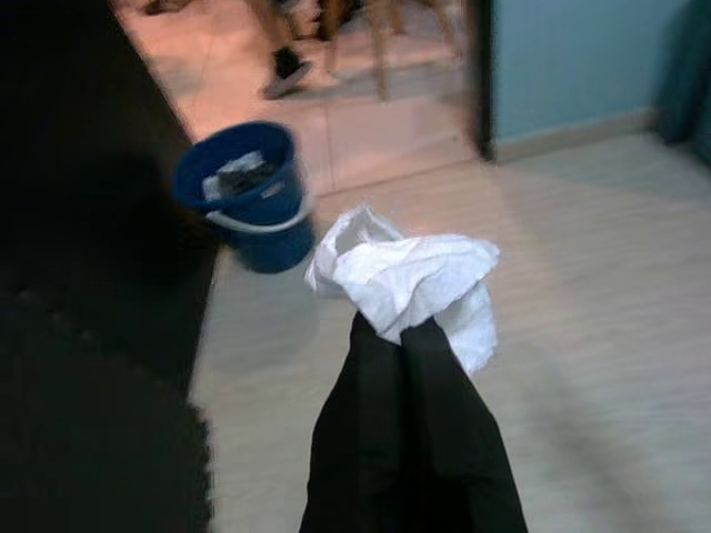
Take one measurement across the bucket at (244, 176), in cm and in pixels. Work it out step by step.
True size ≈ 35.4 cm
Edge pixels: (205, 140), (313, 241)
Size in pixels = √((313 − 205)² + (241 − 140)²) = 148 px
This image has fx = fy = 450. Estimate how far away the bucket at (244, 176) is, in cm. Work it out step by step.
Depth = focal length × true size / size in pixels = 450 × 35.4 / 148 = 107.6 cm
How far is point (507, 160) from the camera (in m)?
1.213
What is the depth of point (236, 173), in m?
1.028
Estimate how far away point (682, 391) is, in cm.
80.8
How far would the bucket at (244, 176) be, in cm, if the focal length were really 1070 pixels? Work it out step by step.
Depth = focal length × true size / size in pixels = 1070 × 35.4 / 148 = 255.9 cm
